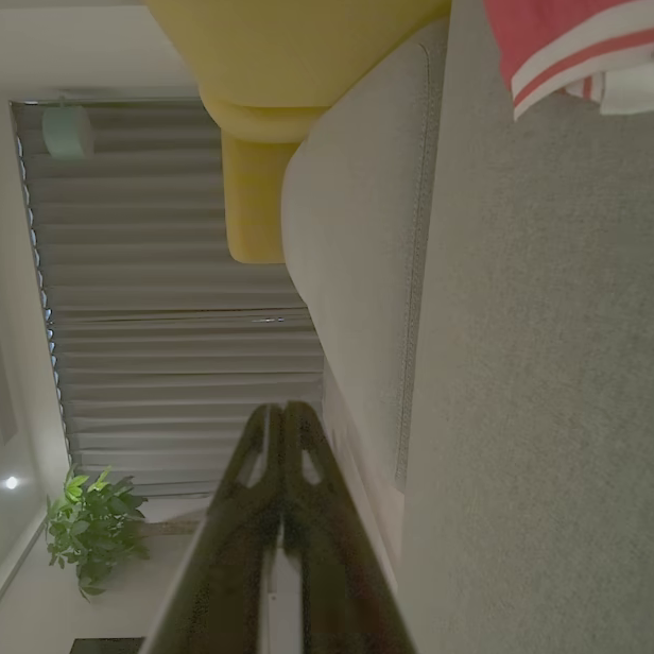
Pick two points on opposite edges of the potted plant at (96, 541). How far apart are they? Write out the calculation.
Actual span: about 76.4 cm
Endpoints: (91, 475), (101, 593)
Span in the image = sqrt((101 - 91)^2 + (593 - 475)^2) = 118 px
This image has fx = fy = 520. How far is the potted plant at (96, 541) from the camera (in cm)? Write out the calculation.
Depth = focal length * actual span / span in the image = 520 * 76.4 / 118 = 336.7 cm
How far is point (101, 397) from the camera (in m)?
3.887
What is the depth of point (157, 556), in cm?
357.9
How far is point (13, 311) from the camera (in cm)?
359.1
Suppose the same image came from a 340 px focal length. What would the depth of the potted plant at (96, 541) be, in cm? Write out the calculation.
Depth = focal length * actual span / span in the image = 340 * 76.4 / 118 = 220.1 cm
